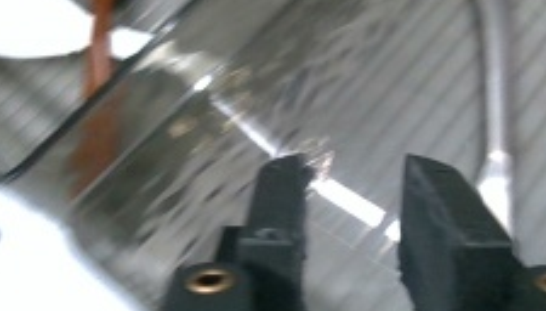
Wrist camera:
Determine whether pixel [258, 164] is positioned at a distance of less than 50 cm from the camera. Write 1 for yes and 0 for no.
1
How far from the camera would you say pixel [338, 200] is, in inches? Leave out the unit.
8.4
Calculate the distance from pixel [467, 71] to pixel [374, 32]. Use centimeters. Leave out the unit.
4.5
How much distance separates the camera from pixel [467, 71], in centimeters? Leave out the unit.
22.9
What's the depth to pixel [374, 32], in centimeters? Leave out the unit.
24.3
